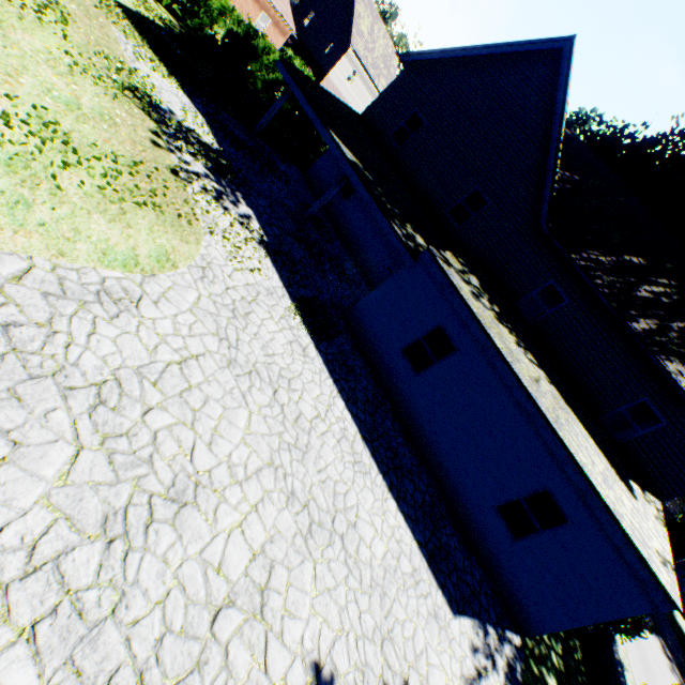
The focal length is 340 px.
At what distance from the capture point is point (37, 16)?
24.6 ft

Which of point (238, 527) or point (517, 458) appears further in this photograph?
point (517, 458)

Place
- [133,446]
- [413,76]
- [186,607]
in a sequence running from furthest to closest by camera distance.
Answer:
1. [413,76]
2. [133,446]
3. [186,607]

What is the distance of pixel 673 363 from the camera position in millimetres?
11375

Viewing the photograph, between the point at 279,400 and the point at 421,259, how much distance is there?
6.40 m

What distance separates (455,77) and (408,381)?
1385 centimetres

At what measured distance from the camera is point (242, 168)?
1197cm

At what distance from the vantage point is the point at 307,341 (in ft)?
28.5

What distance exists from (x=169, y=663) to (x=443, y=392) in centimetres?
831

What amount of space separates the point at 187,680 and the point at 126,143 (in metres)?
9.22

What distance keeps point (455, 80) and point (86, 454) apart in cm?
1862

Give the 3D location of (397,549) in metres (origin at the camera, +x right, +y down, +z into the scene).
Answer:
(1.10, 4.11, 6.80)

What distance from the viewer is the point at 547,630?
28.2 ft

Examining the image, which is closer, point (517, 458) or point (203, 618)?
point (203, 618)

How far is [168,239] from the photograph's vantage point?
674 cm

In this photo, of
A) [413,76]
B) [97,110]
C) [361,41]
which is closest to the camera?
[97,110]

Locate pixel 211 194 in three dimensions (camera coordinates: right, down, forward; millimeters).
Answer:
(-3502, -3960, 9148)

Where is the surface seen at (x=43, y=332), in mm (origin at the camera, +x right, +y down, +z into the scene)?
(-3518, -120, 4027)

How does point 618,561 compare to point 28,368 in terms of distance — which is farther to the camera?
point 618,561

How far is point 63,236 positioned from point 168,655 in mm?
5395

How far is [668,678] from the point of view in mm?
18125

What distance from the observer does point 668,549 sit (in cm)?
905

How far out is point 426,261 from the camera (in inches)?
405
